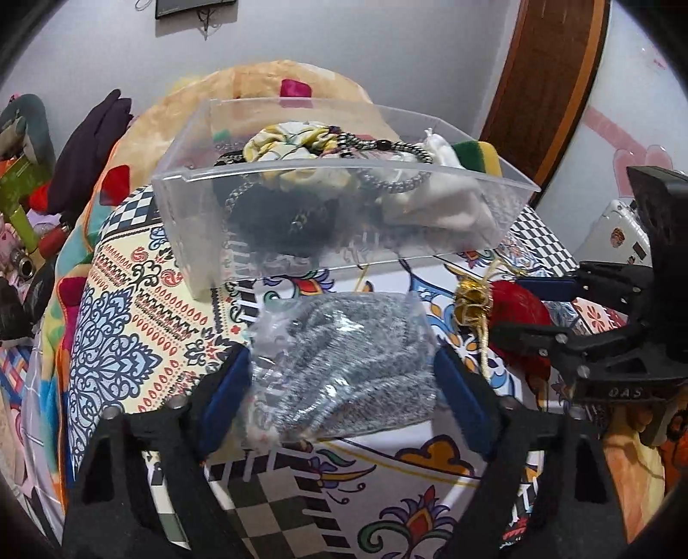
From where the picture was taken, the bagged grey knit @ (344, 370) is about 3.9 inches away.
Pixel (435, 304) has a depth from the camera of 6.4 inches.
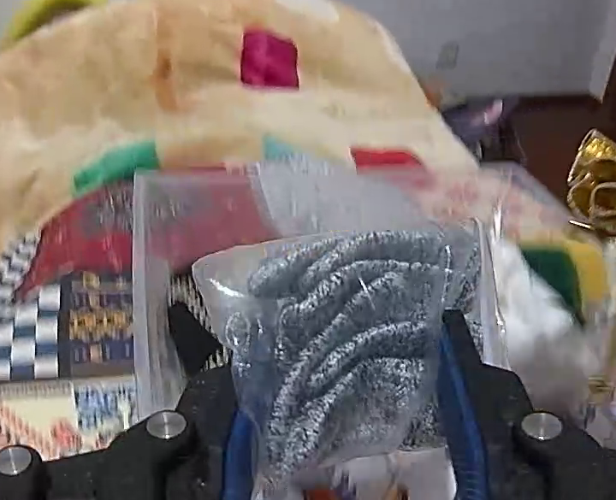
From where the picture was taken, pixel (233, 82) is about 26.2 inches away.
Pixel (102, 441) has a depth from the camera of 9.1 inches.
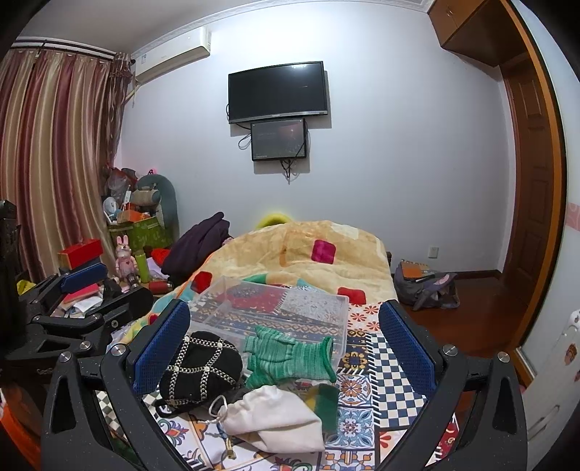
From where the picture was taken, the gloves @ (286, 357) is about 9.2 inches away.
The pouch @ (276, 417) has a depth from the camera of 6.9 inches.
